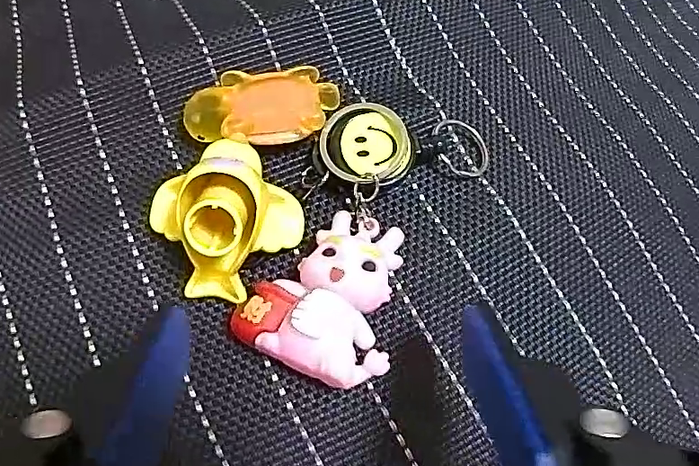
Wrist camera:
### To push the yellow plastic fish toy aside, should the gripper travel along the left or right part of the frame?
left

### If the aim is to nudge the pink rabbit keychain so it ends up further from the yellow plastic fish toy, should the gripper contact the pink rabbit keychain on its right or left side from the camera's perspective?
left

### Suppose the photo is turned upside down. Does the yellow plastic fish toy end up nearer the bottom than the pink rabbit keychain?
yes

